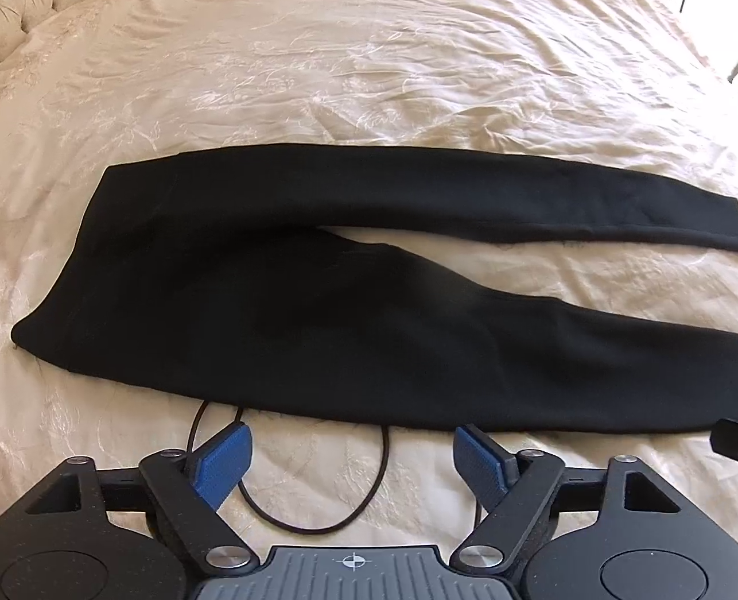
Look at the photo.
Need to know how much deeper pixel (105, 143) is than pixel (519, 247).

13.9cm

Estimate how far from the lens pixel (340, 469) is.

25.7cm

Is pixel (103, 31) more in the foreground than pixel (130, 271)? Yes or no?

no

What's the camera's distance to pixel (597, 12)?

69.9cm

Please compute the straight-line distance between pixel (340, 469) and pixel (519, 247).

23.4cm

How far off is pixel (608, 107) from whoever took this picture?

45.5cm

